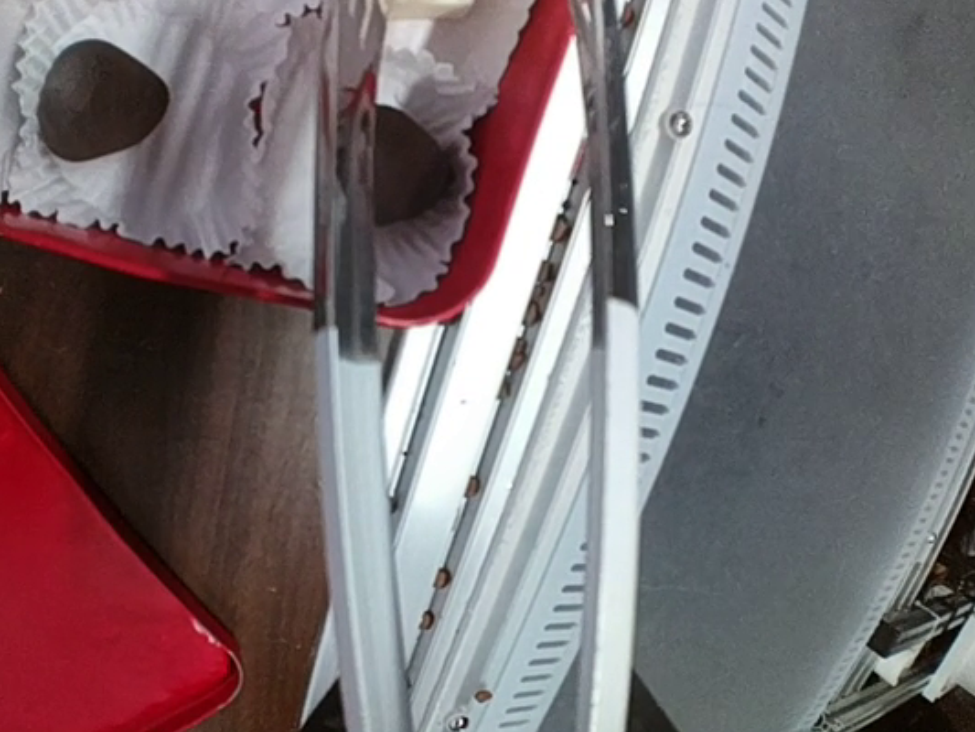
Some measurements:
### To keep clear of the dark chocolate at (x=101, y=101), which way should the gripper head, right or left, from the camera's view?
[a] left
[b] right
[b] right

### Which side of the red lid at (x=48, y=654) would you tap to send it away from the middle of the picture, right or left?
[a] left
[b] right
[b] right

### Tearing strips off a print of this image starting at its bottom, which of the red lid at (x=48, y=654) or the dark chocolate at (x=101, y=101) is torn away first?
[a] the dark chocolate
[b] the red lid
[b] the red lid

